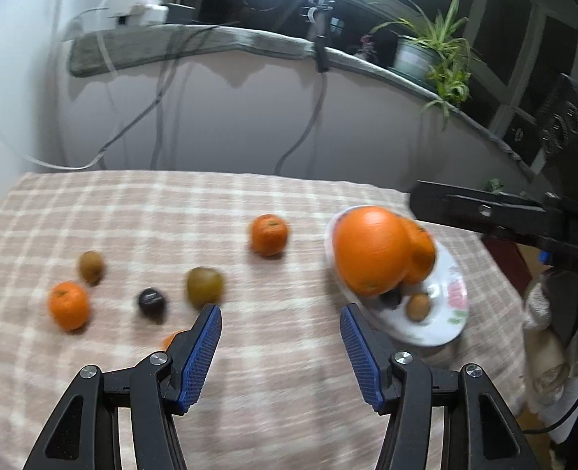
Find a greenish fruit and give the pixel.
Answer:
(205, 286)

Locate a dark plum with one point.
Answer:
(151, 302)

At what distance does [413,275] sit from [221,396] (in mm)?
193

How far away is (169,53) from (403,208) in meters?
0.458

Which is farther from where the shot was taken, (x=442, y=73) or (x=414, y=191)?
(x=442, y=73)

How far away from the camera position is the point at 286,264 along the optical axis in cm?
23.9

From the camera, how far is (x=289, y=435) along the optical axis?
128 mm

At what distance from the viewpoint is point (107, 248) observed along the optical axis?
0.192 m

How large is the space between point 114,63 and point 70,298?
0.380 meters

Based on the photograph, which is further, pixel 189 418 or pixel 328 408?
pixel 328 408

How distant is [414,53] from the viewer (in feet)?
1.382

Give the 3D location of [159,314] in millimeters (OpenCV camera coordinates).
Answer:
(-94, 57, 160)

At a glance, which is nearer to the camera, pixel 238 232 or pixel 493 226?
pixel 493 226

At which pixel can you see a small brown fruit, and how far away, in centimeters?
(91,266), 15.8 centimeters

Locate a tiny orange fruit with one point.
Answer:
(172, 336)

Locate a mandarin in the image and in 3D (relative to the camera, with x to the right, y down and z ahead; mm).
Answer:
[268,234], at (-18, 0, 223)

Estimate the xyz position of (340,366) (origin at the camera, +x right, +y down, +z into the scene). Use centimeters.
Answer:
(4.0, 10.1, 17.3)

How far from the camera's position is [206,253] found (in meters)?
0.223

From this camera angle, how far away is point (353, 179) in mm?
577

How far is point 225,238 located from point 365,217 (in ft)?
0.440

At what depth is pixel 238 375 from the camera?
6.00 inches

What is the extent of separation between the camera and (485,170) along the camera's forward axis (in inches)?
25.07

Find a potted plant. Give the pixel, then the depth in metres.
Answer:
(430, 59), 0.406 metres
